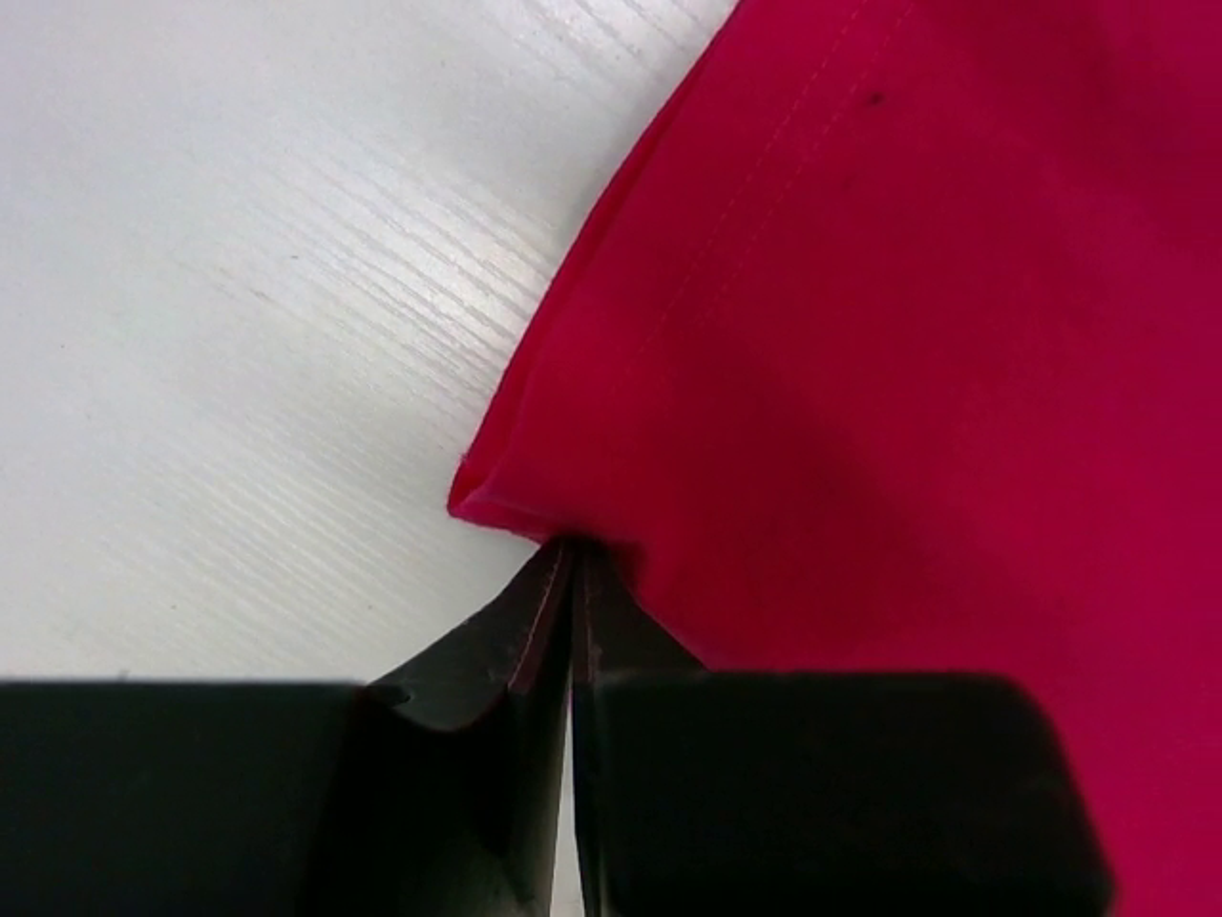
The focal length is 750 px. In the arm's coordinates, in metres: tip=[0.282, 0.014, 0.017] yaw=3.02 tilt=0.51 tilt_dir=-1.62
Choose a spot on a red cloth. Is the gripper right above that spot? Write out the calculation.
Red cloth: pixel (867, 362)
Going straight down, the gripper lands at: (576, 547)
Offset right in the picture ≈ 0.053 m
Offset up in the picture ≈ 0.040 m
Picture right, in the arm's axes = (cos(yaw), sin(yaw)) = (cos(3.02), sin(3.02)) = (-0.993, 0.121)
Picture up, in the arm's axes = (-sin(yaw), cos(yaw)) = (-0.121, -0.993)
Move = offset right * picture right + offset up * picture up = 0.053 * (-0.993, 0.121) + 0.040 * (-0.121, -0.993) = (-0.057, -0.033) m
New position = tip + move = (0.282, 0.014) + (-0.057, -0.033) = (0.225, -0.019) m
Length of the move = sqrt((-0.057)^2 + (-0.033)^2) = 0.066 m
Lined up (within 0.02 m)? 0.066 >= 0.02, so no
